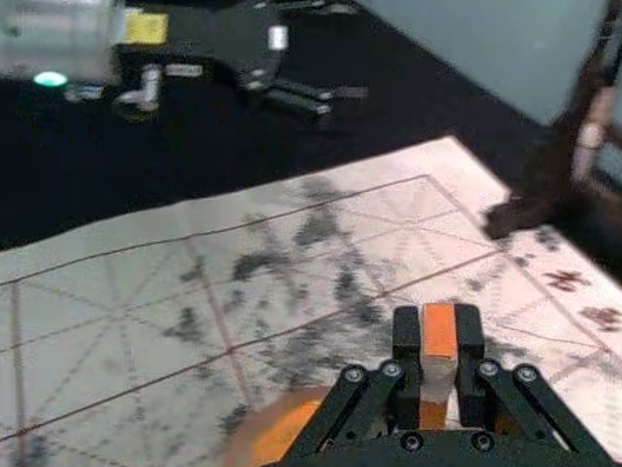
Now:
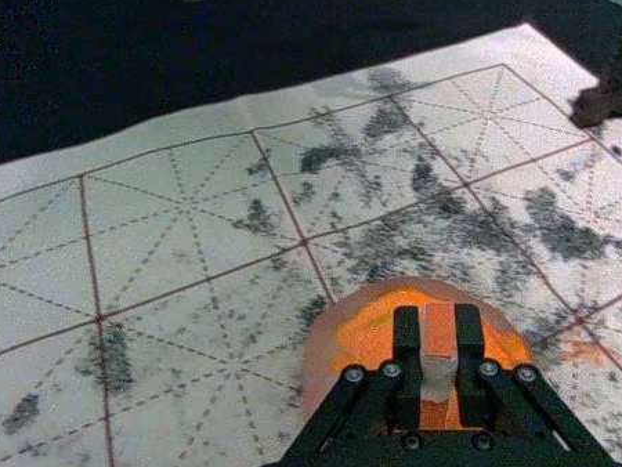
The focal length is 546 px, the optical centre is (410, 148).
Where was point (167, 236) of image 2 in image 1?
[98, 345]
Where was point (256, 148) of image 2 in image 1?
[191, 255]
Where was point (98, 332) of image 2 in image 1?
[20, 446]
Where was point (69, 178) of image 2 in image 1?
[3, 284]
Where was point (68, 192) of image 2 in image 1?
[1, 299]
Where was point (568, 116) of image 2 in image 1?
[481, 227]
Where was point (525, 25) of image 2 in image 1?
[449, 137]
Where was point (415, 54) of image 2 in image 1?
[346, 163]
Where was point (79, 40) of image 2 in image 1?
[23, 139]
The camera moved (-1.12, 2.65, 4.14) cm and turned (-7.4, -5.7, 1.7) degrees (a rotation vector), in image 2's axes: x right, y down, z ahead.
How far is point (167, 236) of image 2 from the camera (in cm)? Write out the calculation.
Match in image 1: (98, 345)
Lens distortion: small
With the camera's turn undone = (98, 345) rotated by (7.4, 5.7, -1.7) degrees = (181, 269)
Disparity in y = 269 − 236 = 33 px
Pixels from centre = 269 − 148 = 121 px
Depth = (focal length × move down − pixels from centre × move ahead) / disparity = (546 × 2.65 − 121 × 4.14) / 33 = (1446.9 − 500.94) / 33 = 945.96 / 33 = 28.7 cm
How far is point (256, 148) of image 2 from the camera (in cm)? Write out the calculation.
Match in image 1: (191, 255)
Lens distortion: small
With the camera's turn undone = (191, 255) rotated by (7.4, 5.7, -1.7) degrees = (257, 186)
Disparity in y = 186 − 148 = 38 px
Pixels from centre = 186 − 148 = 38 px
Depth = (focal length × move down − pixels from centre × move ahead) / disparity = (546 × 2.65 − 38 × 4.14) / 38 = (1446.9 − 157.32) / 38 = 1289.58 / 38 = 33.9 cm
